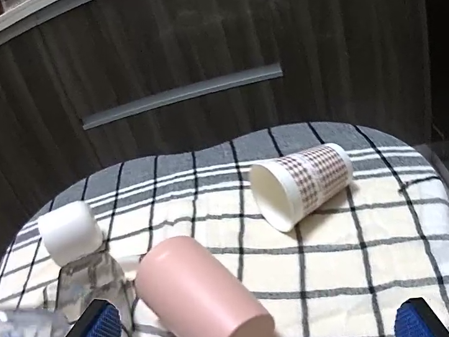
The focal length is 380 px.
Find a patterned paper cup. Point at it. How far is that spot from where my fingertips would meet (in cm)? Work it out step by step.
Where the fingertips would meet: pixel (260, 304), depth ≈ 12.9 cm
Patterned paper cup: pixel (290, 185), depth ≈ 35.8 cm
Forward = object depth - fingertip depth = 35.8 - 12.9 = 22.9 cm
Right of the fingertips ≈ 3.0 cm
Down from the fingertips ≈ -4.9 cm
Distance = √(forward² + right² + down²) = √(22.9² + 3.0² + (-4.9)²) = 23.6 cm
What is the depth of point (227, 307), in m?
0.264
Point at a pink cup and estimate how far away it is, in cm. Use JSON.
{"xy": [184, 283], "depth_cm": 28.4}
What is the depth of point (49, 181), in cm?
114.8
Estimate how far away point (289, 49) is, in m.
0.936
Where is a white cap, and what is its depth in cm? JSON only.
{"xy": [70, 230], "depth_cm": 40.4}
